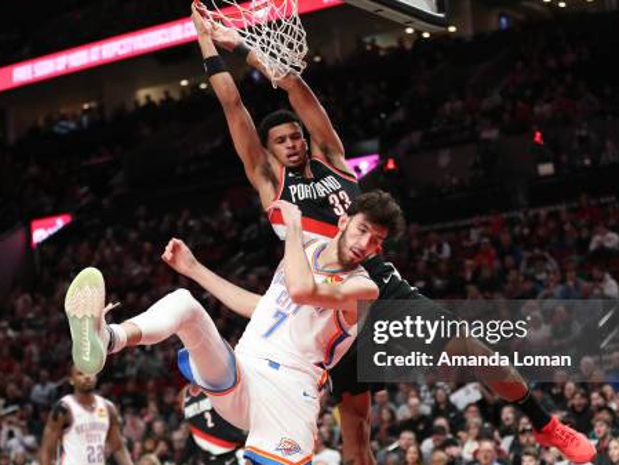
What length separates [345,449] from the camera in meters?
7.54

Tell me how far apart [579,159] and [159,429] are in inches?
340

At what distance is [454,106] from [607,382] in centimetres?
1116

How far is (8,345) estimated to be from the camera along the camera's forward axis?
2239cm

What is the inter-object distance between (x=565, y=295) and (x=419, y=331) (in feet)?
16.0

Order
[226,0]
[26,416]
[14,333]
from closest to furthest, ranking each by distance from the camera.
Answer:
[226,0], [26,416], [14,333]

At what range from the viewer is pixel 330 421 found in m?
13.9

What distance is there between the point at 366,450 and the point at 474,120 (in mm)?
16123

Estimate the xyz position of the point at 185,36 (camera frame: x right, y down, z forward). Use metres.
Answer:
(-2.46, -3.89, 24.43)

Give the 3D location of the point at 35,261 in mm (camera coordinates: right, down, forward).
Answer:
(-6538, 689, 29180)

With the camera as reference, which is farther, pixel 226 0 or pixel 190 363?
pixel 226 0

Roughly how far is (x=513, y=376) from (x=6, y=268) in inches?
939

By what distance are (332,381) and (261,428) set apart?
109cm

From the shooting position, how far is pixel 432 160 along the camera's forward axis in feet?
75.9

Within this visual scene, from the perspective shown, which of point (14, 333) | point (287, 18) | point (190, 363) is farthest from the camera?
point (14, 333)

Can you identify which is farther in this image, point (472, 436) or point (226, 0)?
point (472, 436)

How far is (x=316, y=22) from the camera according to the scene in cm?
2992

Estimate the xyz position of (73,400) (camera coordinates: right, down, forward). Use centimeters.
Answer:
(-210, 150, 1092)

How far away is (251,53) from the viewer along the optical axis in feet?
24.2

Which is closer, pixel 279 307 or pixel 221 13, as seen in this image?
pixel 279 307

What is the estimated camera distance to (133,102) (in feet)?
111

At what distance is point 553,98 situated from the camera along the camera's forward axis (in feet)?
72.6

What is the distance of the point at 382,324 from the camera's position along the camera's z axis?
475 inches
